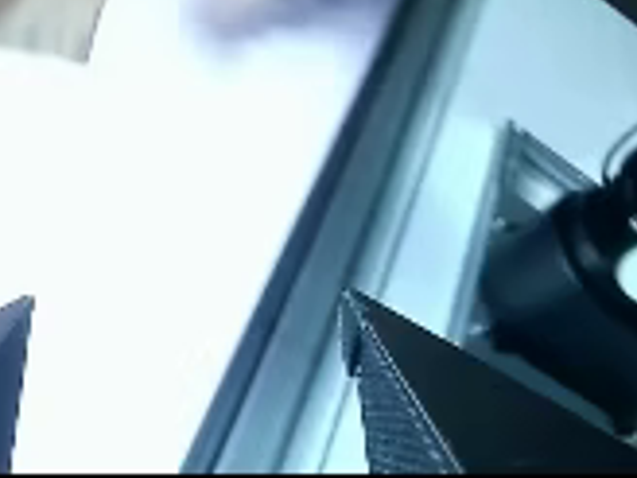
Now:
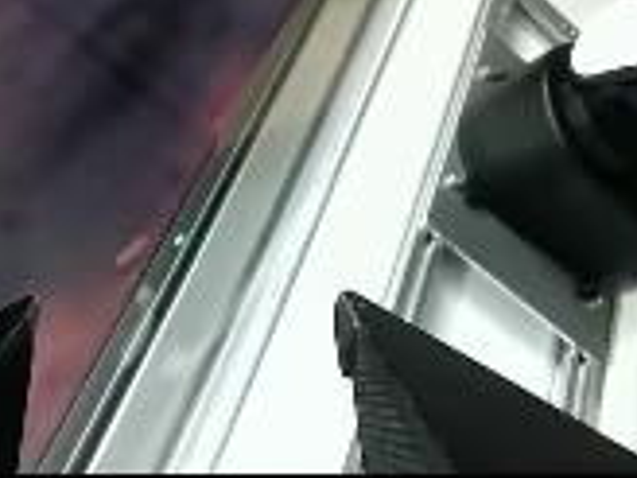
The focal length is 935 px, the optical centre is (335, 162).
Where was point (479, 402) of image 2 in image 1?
on the gripper
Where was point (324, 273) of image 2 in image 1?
hidden
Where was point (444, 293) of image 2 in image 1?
hidden
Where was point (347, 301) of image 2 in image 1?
on the gripper
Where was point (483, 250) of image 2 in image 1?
hidden
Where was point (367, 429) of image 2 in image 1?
on the gripper
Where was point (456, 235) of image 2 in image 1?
hidden
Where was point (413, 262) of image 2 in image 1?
hidden
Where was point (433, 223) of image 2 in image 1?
hidden
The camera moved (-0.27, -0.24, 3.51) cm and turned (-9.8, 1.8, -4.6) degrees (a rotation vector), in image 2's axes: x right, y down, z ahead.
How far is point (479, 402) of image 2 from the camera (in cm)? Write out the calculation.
Same point in image 1: it moves with the camera, so can't triangulate
Depth ~ 11.7 cm
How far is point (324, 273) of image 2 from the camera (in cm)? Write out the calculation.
Same point in image 1: hidden, so can't triangulate
Depth ~ 46.7 cm
